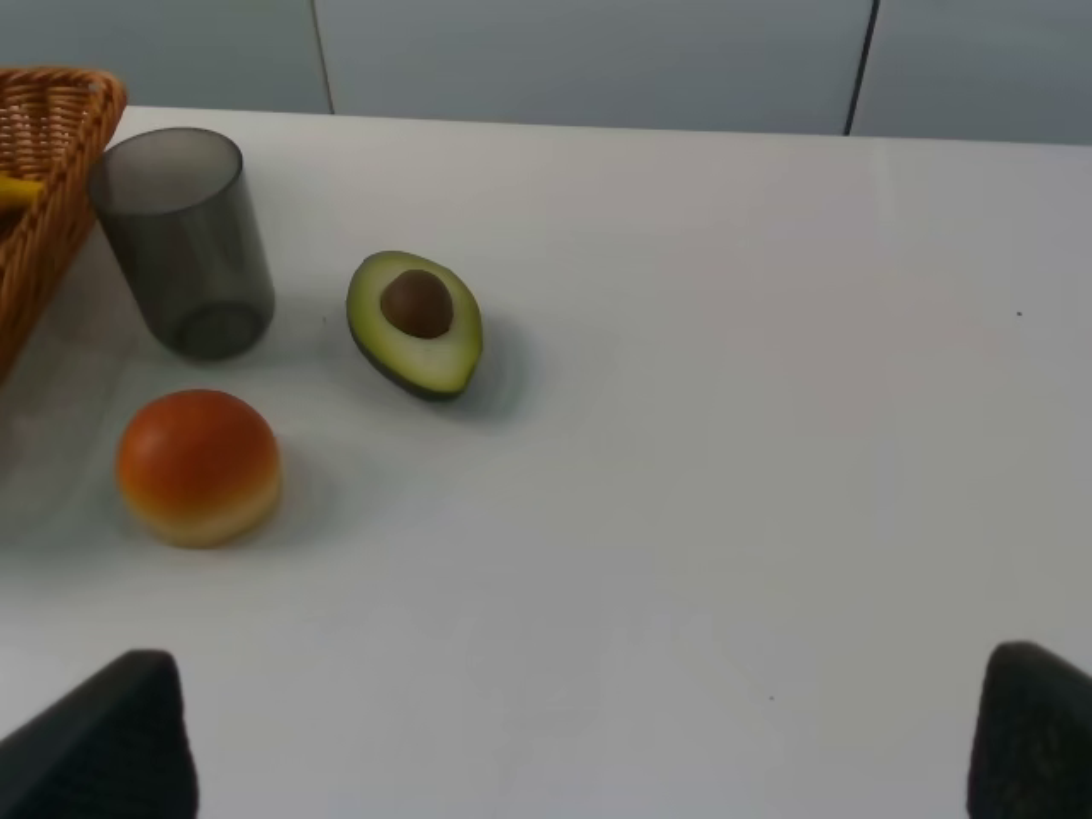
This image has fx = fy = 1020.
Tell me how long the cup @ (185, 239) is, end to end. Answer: It comes to about 3.4 inches.
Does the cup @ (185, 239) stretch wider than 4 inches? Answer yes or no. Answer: no
